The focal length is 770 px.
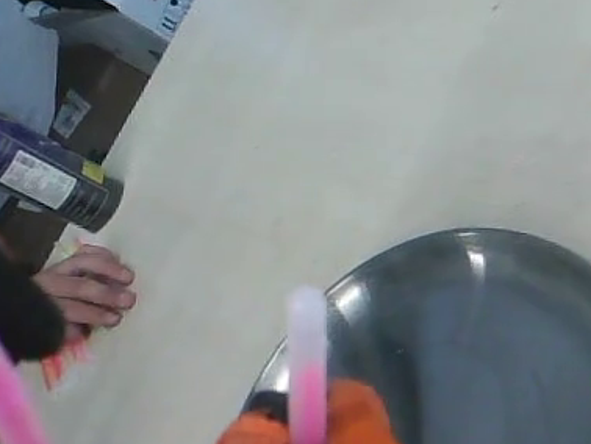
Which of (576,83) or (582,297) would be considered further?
(576,83)

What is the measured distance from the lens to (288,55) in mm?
677

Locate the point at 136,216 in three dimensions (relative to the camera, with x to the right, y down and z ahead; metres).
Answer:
(-0.158, -0.005, 0.768)

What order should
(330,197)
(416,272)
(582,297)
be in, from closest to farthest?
(582,297) < (416,272) < (330,197)

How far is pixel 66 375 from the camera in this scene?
718 millimetres

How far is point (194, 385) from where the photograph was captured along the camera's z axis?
0.546 metres

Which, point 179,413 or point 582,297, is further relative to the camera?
point 179,413

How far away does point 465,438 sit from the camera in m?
0.344

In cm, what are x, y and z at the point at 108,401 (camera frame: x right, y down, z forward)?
(-15.3, 14.7, 63.2)

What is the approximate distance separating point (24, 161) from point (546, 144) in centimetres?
53.5

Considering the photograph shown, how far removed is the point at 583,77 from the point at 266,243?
0.249 meters

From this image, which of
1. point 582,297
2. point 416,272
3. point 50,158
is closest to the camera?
point 582,297

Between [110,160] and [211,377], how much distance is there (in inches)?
17.29

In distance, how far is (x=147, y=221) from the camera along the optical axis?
29.19 inches

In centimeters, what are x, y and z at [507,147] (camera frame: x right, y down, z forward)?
(11.5, -4.0, 42.0)

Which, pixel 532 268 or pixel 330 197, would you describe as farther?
pixel 330 197

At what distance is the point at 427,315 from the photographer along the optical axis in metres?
0.389

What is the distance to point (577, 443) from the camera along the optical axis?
0.304 meters

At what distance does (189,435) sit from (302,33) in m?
0.354

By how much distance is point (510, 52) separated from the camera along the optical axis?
17.92 inches

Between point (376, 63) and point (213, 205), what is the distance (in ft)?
0.611

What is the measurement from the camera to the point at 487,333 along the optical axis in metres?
0.360

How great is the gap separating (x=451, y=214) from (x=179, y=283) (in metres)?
0.282
